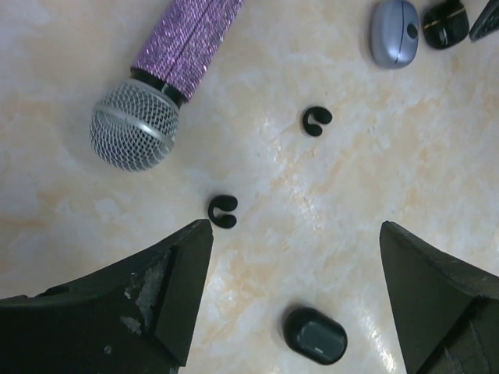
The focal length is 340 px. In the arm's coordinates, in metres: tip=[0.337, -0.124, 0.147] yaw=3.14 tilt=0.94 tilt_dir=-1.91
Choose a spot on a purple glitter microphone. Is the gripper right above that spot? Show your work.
Purple glitter microphone: at (135, 113)
Going straight down, the gripper lands at: (226, 211)
Offset right in the image: about -0.065 m
Offset up in the image: about 0.061 m
Image right, in the arm's axes = (cos(yaw), sin(yaw)) = (cos(3.14), sin(3.14)) = (-1.000, 0.002)
Image up, in the arm's axes = (-sin(yaw), cos(yaw)) = (-0.002, -1.000)
Move = offset right * image right + offset up * image up = -0.065 * (-1.000, 0.002) + 0.061 * (-0.002, -1.000) = (0.065, -0.061) m
Target = tip + move = (0.337, -0.124) + (0.065, -0.061) = (0.402, -0.185) m
Length of the move = sqrt(0.065^2 + (-0.061)^2) = 0.089 m
Lined up (within 0.02 m)? 0.089 >= 0.02, so no
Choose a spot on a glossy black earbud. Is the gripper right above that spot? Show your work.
Glossy black earbud: at (224, 202)
Going straight down, the gripper lands at: (226, 211)
Offset right in the image: about -0.002 m
Offset up in the image: about 0.007 m
Image right, in the arm's axes = (cos(yaw), sin(yaw)) = (cos(3.14), sin(3.14)) = (-1.000, 0.002)
Image up, in the arm's axes = (-sin(yaw), cos(yaw)) = (-0.002, -1.000)
Move = offset right * image right + offset up * image up = -0.002 * (-1.000, 0.002) + 0.007 * (-0.002, -1.000) = (0.002, -0.007) m
Target = tip + move = (0.337, -0.124) + (0.002, -0.007) = (0.339, -0.131) m
Length of the move = sqrt(0.002^2 + (-0.007)^2) = 0.007 m
Lined up (within 0.02 m)? 0.007 < 0.02, so yes
